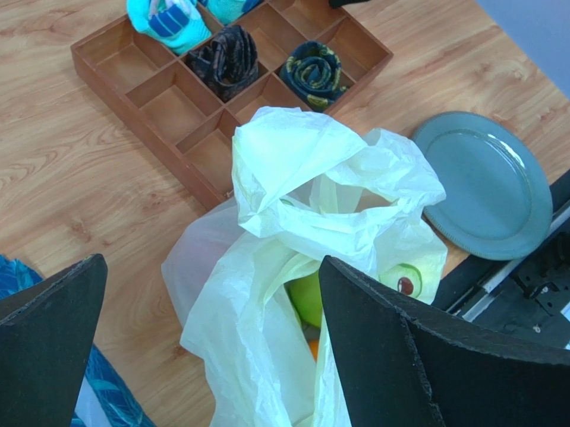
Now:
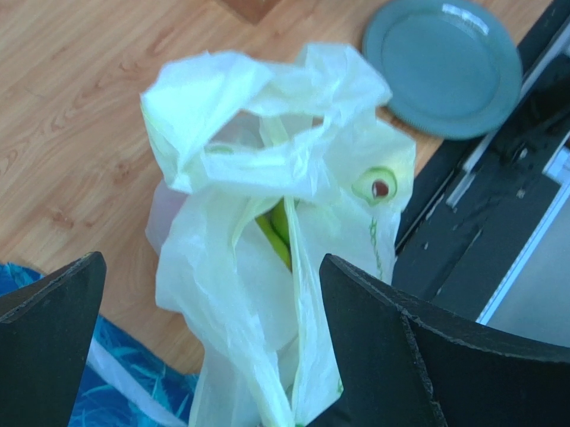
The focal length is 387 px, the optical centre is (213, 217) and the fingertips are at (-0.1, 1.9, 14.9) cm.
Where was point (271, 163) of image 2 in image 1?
[339, 228]
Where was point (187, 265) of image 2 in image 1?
[230, 310]
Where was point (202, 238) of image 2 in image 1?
[248, 286]
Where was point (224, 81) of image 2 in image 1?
[320, 137]
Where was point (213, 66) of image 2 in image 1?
[309, 121]
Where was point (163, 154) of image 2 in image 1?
[245, 190]
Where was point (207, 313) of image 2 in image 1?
[239, 367]
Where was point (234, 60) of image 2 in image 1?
[329, 121]
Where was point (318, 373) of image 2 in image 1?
out of view
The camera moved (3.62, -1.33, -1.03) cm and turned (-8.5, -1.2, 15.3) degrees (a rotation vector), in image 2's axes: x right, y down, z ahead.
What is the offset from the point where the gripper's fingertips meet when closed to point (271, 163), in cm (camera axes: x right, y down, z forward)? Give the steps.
In image 1: (339, 228)
Lens distortion: small
With the camera's turn undone = (339, 228) rotated by (8.5, 1.2, -15.3) degrees = (340, 135)
Disparity in x = 340 - 271 = 69 px
Pixels from centre = 340 - 213 = 127 px
Depth = (focal length * move right - pixels from centre * move ahead) / disparity = (387 * 3.62 - 127 * (-1.03)) / 69 = (1400.94 - (-130.81)) / 69 = 1531.75 / 69 = 22.2 cm
Right of the camera = (x - centre x) * depth / focal length = (271 - 213) * 22.2 / 387 = 3.3 cm
Down from the camera = (y - centre y) * depth / focal length = (163 - 217) * 22.2 / 387 = -3.1 cm
Offset = (right, down, depth) - fingertips = (3.3, -3.1, 22.2) - (-0.1, 1.9, 14.9) = (3.4, -5.0, 7.3) cm
Is that point where the fingertips would close? no
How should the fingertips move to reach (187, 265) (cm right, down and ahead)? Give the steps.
In image 1: (230, 310)
Lens distortion: small
With the camera's turn undone = (230, 310) rotated by (8.5, 1.2, -15.3) degrees = (253, 243)
Disparity in x = 253 - 187 = 66 px
Pixels from centre = 253 - 213 = 40 px
Depth = (focal length * move right - pixels from centre * move ahead) / disparity = (387 * 3.62 - 40 * (-1.03)) / 66 = (1400.94 - (-41.2)) / 66 = 1442.14 / 66 = 21.9 cm
Right of the camera = (x - centre x) * depth / focal length = (187 - 213) * 21.9 / 387 = -1.5 cm
Down from the camera = (y - centre y) * depth / focal length = (265 - 217) * 21.9 / 387 = 2.7 cm
Offset = (right, down, depth) - fingertips = (-1.5, 2.7, 21.9) - (-0.1, 1.9, 14.9) = (-1.4, 0.8, 7.0) cm
Is that point where the fingertips would close? no
